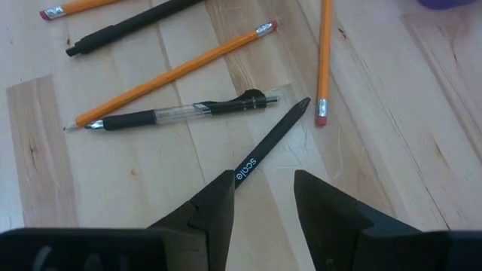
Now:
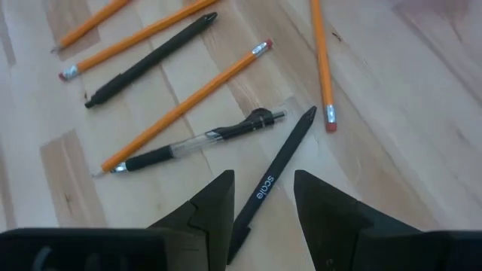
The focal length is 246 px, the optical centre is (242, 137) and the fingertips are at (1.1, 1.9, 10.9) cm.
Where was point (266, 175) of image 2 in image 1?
[249, 157]
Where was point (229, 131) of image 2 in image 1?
[218, 106]
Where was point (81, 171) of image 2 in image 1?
[52, 122]
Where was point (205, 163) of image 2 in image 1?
[188, 135]
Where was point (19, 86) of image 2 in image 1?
out of view
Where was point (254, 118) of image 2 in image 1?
[246, 98]
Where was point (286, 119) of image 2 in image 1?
[278, 105]
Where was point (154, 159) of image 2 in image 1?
[134, 122]
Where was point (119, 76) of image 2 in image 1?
[110, 27]
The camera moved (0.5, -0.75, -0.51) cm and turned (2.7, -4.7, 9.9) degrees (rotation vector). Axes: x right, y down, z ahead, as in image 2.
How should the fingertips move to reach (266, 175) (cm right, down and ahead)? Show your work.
In image 1: (249, 157)
Lens distortion: small
With the camera's turn undone = (249, 157) rotated by (-2.7, 4.7, -9.9) degrees = (274, 166)
Shift in y = 166 - 175 = -9 px, too small to triangulate
Depth by eye: about 17.7 cm
Right of the camera = (x - centre x) * depth / focal length = (266 - 242) * 17.7 / 246 = 1.7 cm
Down from the camera = (y - centre y) * depth / focal length = (175 - 137) * 17.7 / 246 = 2.7 cm
From the fingertips = (right, down, depth) - fingertips = (1.7, 2.7, 17.7) - (1.1, 1.9, 10.9) = (0.6, 0.8, 6.8) cm
Is that point where the fingertips would close? no
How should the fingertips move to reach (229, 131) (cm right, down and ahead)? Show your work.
In image 1: (218, 106)
Lens distortion: small
With the camera's turn undone = (218, 106) rotated by (-2.7, 4.7, -9.9) degrees = (234, 121)
Shift in y = 121 - 131 = -10 px
Pixels from centre = 121 - 137 = -16 px
Depth = (focal length * move down - pixels from centre * move ahead) / shift = (246 * (-0.75) - (-16) * (-0.51)) / (-10) = (-184.5 - 8.16) / (-10) = -192.66 / (-10) = 19.3 cm
Right of the camera = (x - centre x) * depth / focal length = (229 - 242) * 19.3 / 246 = -1.0 cm
Down from the camera = (y - centre y) * depth / focal length = (131 - 137) * 19.3 / 246 = -0.5 cm
From the fingertips = (right, down, depth) - fingertips = (-1.0, -0.5, 19.3) - (1.1, 1.9, 10.9) = (-2.1, -2.4, 8.4) cm
Is that point where the fingertips would close? no
